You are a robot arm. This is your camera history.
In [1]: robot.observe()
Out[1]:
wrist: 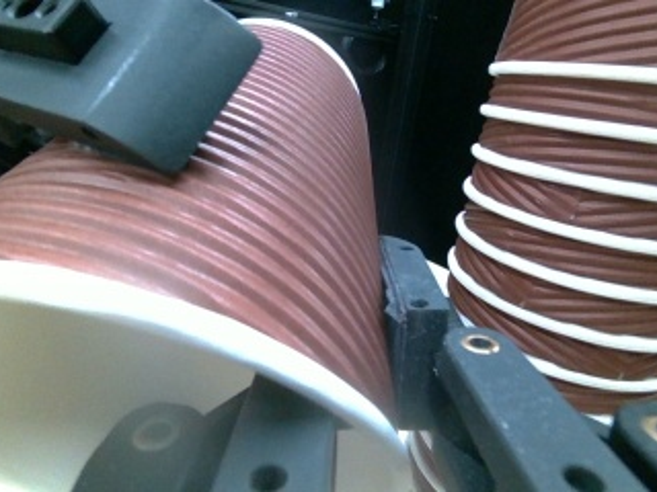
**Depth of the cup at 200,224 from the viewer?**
~6.1 cm

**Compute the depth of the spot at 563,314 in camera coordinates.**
~13.2 cm

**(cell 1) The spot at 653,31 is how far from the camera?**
~11.3 cm

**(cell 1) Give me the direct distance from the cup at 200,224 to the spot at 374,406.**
~3.7 cm

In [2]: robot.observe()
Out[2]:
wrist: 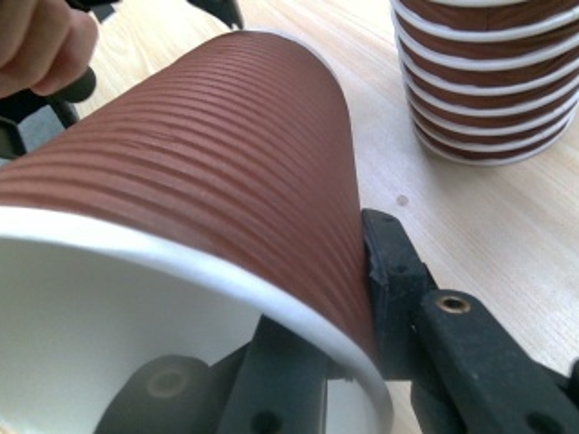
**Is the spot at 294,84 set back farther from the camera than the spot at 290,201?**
Yes

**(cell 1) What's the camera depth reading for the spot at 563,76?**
~12.5 cm

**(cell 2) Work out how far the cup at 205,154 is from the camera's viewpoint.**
~6.9 cm

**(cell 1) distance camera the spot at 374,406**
~6.6 cm

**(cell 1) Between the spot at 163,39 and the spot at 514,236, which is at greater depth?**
The spot at 514,236

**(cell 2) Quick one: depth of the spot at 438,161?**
~21.4 cm

